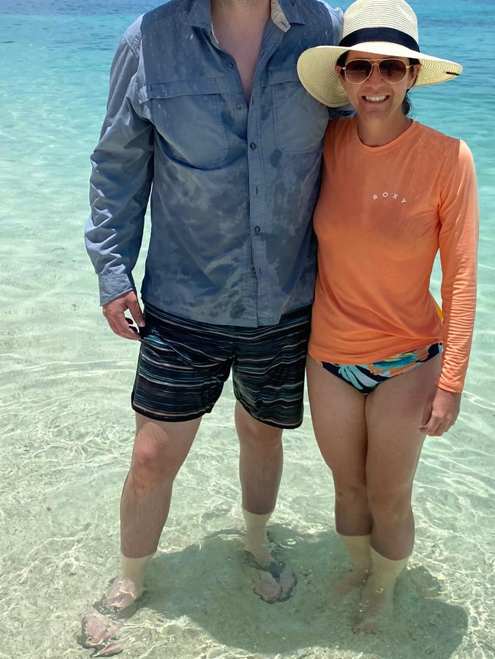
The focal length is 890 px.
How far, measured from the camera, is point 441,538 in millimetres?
3966

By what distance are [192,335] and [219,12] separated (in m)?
1.11

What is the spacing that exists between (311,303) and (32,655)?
159 cm

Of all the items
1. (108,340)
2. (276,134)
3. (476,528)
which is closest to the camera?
(276,134)

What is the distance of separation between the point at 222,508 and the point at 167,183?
5.78 feet

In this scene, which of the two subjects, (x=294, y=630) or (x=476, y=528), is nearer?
(x=294, y=630)

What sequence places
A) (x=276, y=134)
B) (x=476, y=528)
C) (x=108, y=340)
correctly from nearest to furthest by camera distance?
1. (x=276, y=134)
2. (x=476, y=528)
3. (x=108, y=340)

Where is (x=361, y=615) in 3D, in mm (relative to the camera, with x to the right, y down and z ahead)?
(438, 1095, 3459)

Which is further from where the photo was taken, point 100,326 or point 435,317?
point 100,326

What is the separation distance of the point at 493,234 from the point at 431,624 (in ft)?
17.8

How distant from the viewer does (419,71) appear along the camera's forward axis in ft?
9.53

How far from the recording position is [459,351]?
2833 millimetres

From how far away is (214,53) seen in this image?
9.48 feet

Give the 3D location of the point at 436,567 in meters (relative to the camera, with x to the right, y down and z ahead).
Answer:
(0.80, 1.00, 3.78)

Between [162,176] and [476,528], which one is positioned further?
[476,528]

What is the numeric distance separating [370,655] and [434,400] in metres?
1.04

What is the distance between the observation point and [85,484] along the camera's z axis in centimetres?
426

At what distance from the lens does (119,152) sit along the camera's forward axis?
3.05 meters

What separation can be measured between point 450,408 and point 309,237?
0.78m

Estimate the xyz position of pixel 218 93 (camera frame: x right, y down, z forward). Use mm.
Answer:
(-95, -782, 2896)

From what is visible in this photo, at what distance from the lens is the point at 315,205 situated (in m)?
3.08

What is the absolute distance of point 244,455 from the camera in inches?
143

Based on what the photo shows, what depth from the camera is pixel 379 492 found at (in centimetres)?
318
